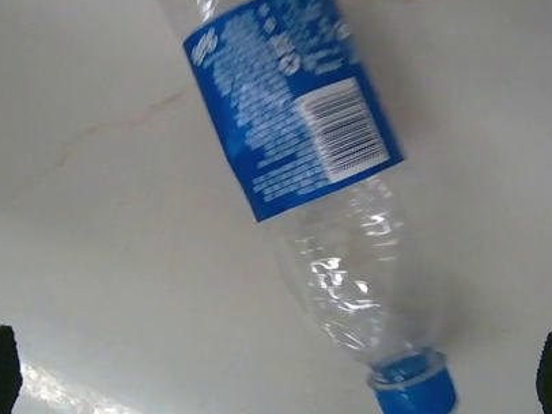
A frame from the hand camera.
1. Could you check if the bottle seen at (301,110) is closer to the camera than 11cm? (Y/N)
N
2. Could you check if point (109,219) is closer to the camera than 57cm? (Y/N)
Y
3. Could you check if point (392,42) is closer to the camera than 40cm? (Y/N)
Y
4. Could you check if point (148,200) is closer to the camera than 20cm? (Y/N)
N
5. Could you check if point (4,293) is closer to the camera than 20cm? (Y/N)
N
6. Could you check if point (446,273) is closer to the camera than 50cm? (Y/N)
Y
